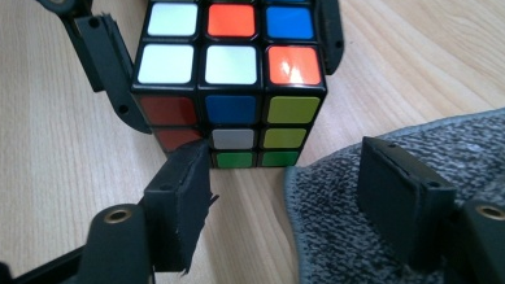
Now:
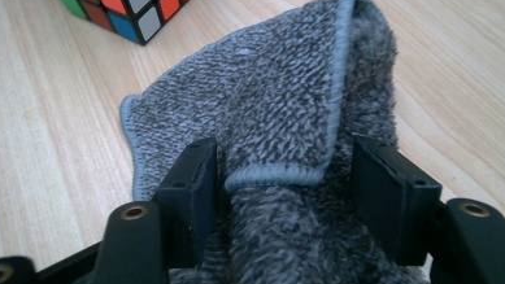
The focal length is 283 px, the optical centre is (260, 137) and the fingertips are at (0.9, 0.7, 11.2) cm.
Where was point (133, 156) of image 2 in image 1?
[296, 243]
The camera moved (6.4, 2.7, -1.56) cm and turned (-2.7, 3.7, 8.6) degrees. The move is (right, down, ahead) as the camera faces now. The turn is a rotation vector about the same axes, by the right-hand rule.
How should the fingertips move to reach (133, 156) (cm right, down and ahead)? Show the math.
Match in image 1: (296, 243)
Lens distortion: small
Corrected for the turn = (296, 243) rotated by (2.7, -3.7, -8.6) degrees = (291, 222)
Shift in x = 291 - 133 = 158 px
Pixels from centre = 291 - 260 = 31 px
Depth = (focal length * move right - pixels from centre * move ahead) / shift = (283 * 6.4 - 31 * (-1.56)) / 158 = (1811.2 - (-48.36)) / 158 = 1859.56 / 158 = 11.8 cm
Right of the camera = (x - centre x) * depth / focal length = (133 - 260) * 11.8 / 283 = -5.3 cm
Down from the camera = (y - centre y) * depth / focal length = (156 - 137) * 11.8 / 283 = 0.8 cm
Offset = (right, down, depth) - fingertips = (-5.3, 0.8, 11.8) - (0.9, 0.7, 11.2) = (-6.2, 0.1, 0.6) cm
If I closed now, would that point be between the fingertips? no
